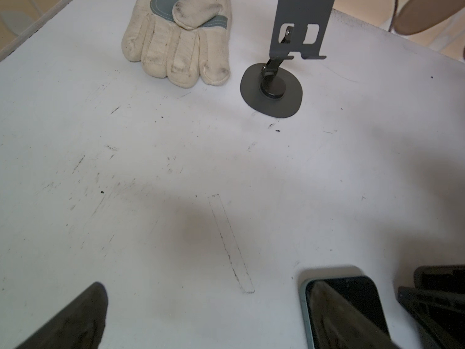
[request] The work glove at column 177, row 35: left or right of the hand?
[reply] Left.
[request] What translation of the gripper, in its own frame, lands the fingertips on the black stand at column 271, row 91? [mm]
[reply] 78 mm right / 60 mm up / 216 mm forward.
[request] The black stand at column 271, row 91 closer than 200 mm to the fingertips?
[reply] No.
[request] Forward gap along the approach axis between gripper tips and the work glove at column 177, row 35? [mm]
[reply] 249 mm.
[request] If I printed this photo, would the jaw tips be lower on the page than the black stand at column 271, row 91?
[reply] Yes.
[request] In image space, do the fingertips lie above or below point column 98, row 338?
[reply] Above.
